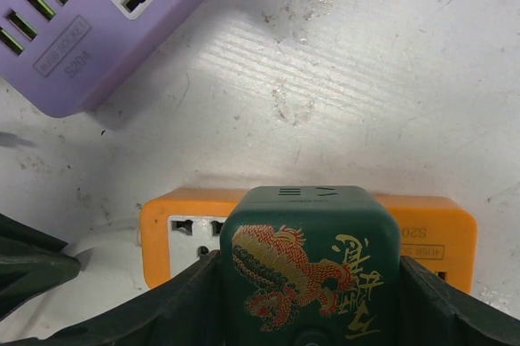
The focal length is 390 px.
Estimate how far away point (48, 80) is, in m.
0.173
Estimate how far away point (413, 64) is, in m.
0.190
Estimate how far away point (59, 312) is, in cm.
23.6
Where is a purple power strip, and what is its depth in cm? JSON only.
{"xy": [63, 48], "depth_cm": 16.9}
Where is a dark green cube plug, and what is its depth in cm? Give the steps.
Position in the image: (309, 239)
Edges: (222, 282), (397, 279)
Apparent size = sqrt((397 - 222)^2 + (282 - 279)^2) = 175 px
Physical size ≈ 5.3 cm
Distance from the camera = focal length * physical size / apparent size = 390 * 5.3 / 175 = 11.8 cm
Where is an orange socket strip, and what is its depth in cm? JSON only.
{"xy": [437, 225], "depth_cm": 17.7}
